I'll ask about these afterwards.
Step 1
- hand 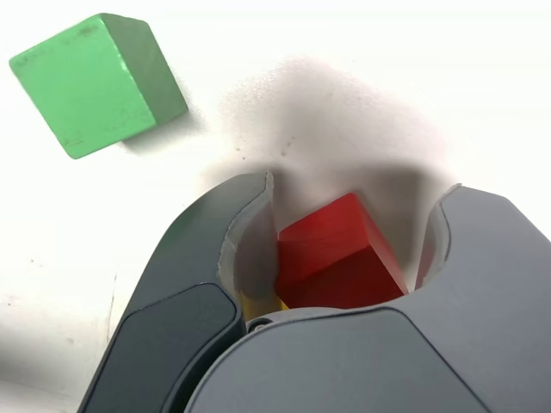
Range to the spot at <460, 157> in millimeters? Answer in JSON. {"result_mm": 160}
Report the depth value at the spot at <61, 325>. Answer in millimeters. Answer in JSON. {"result_mm": 225}
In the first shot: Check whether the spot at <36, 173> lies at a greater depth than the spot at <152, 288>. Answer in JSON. {"result": true}
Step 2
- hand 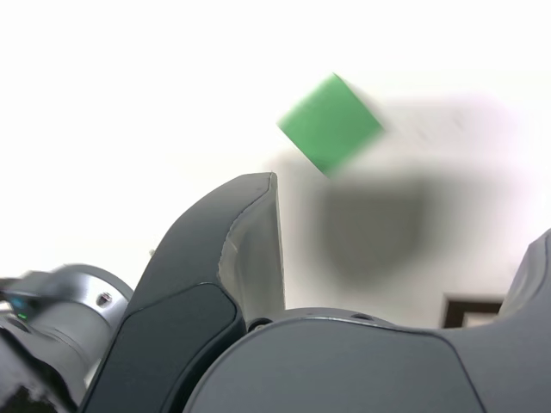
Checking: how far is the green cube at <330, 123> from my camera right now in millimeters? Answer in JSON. {"result_mm": 177}
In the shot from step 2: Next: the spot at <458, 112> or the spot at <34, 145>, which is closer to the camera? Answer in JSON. {"result": "spot at <458, 112>"}
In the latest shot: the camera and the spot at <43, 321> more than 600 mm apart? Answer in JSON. {"result": false}
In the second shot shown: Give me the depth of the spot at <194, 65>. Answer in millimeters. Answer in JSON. {"result_mm": 214}
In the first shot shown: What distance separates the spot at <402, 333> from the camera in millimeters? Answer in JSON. {"result_mm": 56}
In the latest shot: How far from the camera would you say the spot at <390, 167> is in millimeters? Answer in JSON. {"result_mm": 221}
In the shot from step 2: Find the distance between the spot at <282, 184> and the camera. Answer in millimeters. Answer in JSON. {"result_mm": 237}
